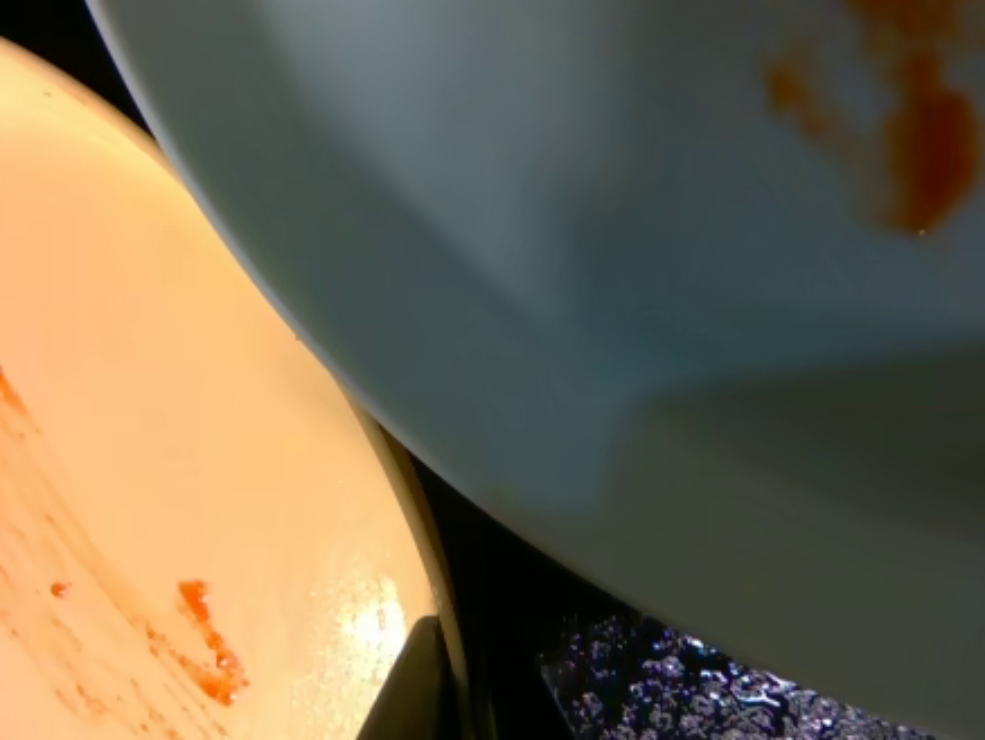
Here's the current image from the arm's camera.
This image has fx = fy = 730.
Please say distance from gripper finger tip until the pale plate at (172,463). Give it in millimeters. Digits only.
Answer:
50
